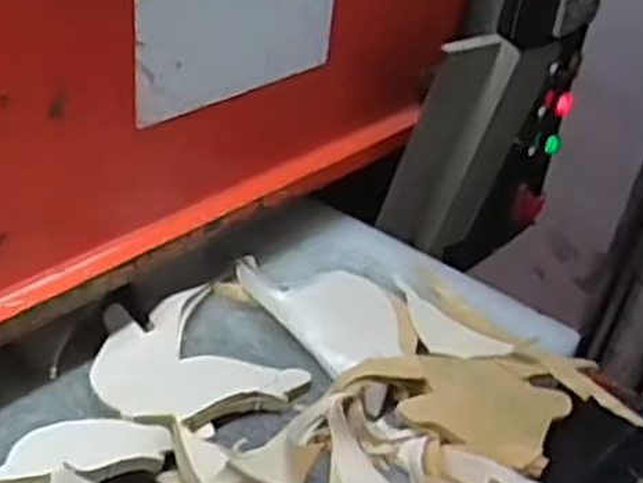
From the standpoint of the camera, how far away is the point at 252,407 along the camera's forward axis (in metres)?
0.70

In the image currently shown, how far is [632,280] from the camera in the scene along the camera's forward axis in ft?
6.62

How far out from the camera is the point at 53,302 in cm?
65.9

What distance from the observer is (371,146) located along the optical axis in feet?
3.04

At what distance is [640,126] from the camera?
5.921 feet

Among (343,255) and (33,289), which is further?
(343,255)

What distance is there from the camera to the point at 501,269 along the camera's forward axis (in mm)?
2094

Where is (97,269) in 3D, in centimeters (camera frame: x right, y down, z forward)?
(-18.1, 2.2, 68.5)

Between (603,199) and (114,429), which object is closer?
(114,429)

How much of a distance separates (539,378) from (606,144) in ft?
3.94

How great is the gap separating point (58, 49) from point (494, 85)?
507 millimetres

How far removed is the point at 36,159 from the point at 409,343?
36.3 centimetres

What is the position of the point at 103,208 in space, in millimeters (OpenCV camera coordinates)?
(-189, -28, 735)

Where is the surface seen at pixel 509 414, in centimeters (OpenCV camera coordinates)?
(15.9, 14.6, 72.1)

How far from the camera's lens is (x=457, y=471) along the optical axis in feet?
2.07

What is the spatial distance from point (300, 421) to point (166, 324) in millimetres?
169

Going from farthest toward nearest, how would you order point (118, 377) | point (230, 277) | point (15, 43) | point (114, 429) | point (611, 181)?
point (611, 181), point (230, 277), point (118, 377), point (114, 429), point (15, 43)

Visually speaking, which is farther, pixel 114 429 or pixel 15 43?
pixel 114 429

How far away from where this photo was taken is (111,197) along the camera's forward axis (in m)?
0.73

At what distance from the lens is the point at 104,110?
25.87 inches

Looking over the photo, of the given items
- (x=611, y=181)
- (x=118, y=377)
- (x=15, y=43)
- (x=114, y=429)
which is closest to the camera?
(x=15, y=43)

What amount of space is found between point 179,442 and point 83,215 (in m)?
0.21

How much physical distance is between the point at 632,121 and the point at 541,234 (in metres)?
0.34
